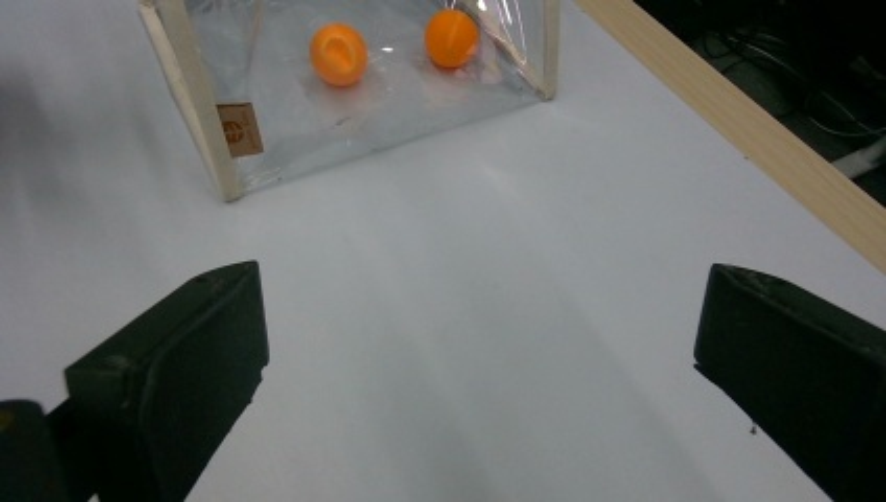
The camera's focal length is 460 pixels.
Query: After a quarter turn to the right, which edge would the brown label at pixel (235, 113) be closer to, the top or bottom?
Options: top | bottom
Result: top
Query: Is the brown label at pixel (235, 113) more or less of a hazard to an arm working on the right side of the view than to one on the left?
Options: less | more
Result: less
